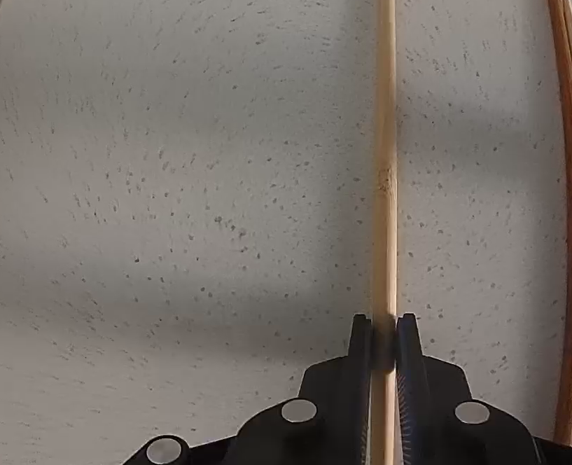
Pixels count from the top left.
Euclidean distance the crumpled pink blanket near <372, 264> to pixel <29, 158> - not visible
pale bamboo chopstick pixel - <385, 114>
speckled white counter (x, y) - <162, 185>
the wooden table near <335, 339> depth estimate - can't see any wooden table
